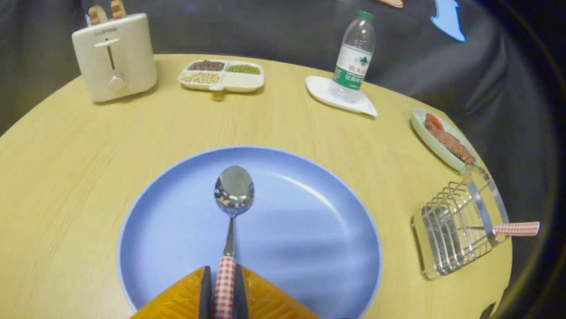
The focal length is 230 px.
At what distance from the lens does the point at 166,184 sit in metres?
0.177

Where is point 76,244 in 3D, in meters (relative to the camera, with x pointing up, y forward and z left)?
(-0.086, 0.126, 0.182)

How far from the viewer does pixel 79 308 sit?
8.4 centimetres

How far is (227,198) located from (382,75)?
68.4cm

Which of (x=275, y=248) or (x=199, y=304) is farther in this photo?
(x=275, y=248)

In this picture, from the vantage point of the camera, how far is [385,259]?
0.195 meters

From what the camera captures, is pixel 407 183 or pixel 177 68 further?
pixel 177 68

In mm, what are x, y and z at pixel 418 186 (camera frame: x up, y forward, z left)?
(-38, 297, -210)

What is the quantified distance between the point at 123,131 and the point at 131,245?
19.8 cm

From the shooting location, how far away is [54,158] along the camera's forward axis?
0.603 feet

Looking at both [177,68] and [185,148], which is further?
[177,68]

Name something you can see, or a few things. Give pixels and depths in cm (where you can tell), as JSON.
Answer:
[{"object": "bench", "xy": [56, 200], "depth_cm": 14.7}, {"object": "spoon", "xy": [230, 228], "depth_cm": 17.1}, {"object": "blue plate", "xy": [325, 248], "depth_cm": 18.2}, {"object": "toaster", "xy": [115, 58], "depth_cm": 24.2}, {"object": "wire cutlery holder", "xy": [453, 234]}, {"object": "fork", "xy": [515, 228]}]

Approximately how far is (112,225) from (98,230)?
0.016m

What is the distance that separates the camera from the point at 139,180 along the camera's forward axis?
197 mm

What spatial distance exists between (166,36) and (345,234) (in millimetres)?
722

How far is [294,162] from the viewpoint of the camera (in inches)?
9.17

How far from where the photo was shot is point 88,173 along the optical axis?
0.185 m

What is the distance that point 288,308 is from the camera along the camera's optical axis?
85 mm
